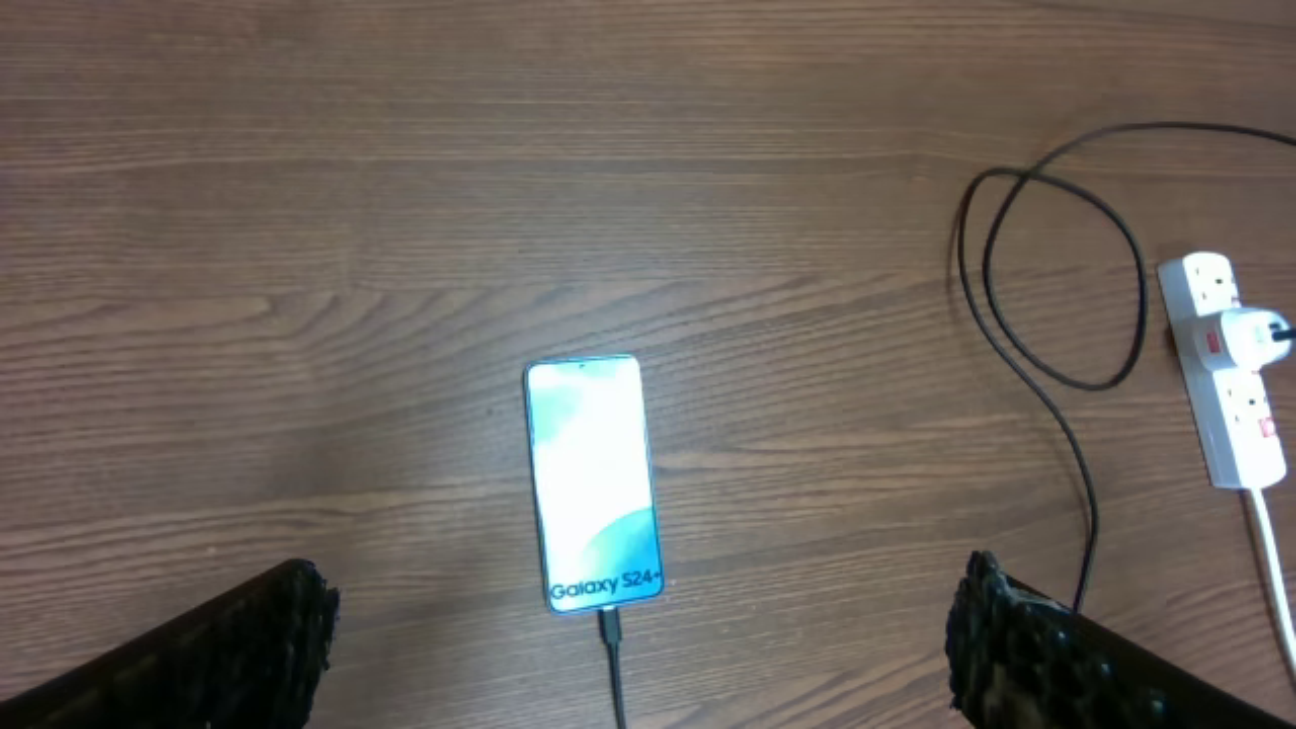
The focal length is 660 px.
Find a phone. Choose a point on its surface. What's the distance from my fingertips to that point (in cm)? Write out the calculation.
Where the fingertips would meet: pixel (643, 598), depth ≈ 9.5 cm
Phone: pixel (590, 482), depth ≈ 42.2 cm
Forward = object depth - fingertip depth = 42.2 - 9.5 = 32.7 cm
Right of the fingertips ≈ -3.7 cm
Down from the fingertips ≈ 4.1 cm
Total distance = √(forward² + right² + down²) = √(32.7² + (-3.7)² + 4.1²) = 33.2 cm
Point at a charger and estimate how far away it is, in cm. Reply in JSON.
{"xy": [1242, 339], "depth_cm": 53.3}
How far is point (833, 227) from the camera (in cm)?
51.2
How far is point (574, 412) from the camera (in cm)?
42.7
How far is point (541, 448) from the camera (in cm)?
41.8
